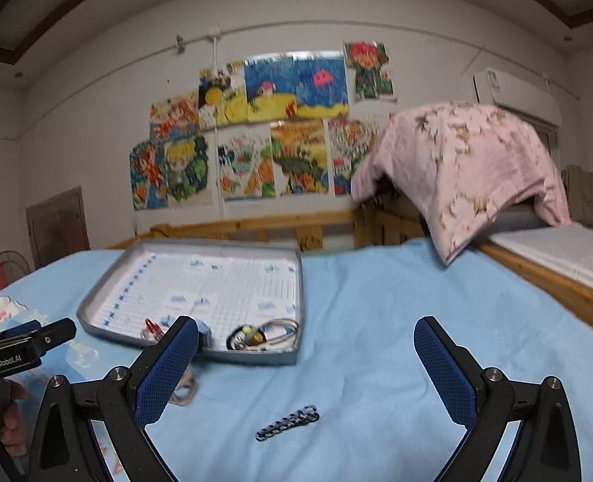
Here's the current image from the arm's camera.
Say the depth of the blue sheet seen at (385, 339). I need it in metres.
approximately 0.259 metres
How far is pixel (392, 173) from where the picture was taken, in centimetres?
approximately 62.6 centimetres
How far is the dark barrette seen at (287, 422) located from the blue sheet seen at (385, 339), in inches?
approximately 5.5 inches
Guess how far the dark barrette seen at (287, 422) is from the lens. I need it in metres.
approximately 0.180 metres
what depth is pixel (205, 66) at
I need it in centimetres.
approximately 108.5 centimetres
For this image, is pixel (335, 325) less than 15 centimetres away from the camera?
no
